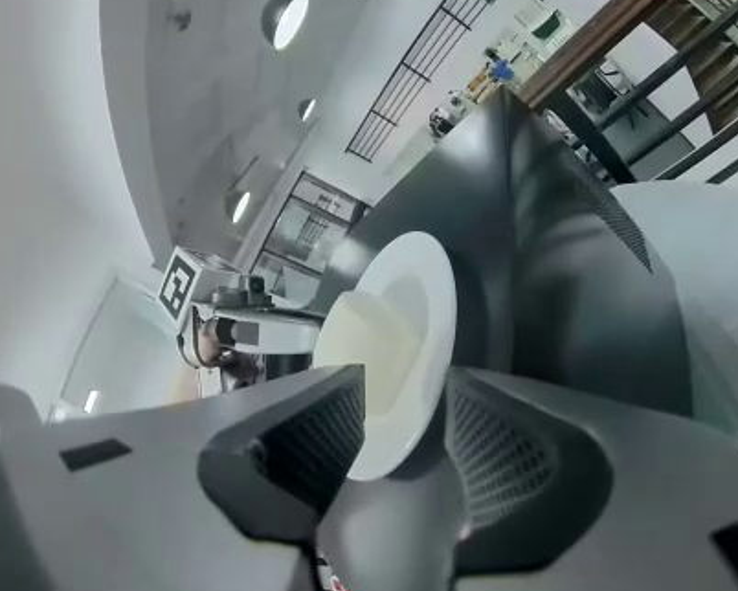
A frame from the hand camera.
- viewer distance to point column 289, row 329: 238 mm.
- point column 224, row 322 depth estimate: 257 mm.
- estimated 3D distance, point column 294, row 334 to point column 289, row 329: 7 mm.
- point column 294, row 334 distance to camera: 238 mm.
- proximity winner point column 155, row 213 vs point column 610, row 406: Point column 610, row 406.
- point column 167, row 243 z-depth: 1735 mm.
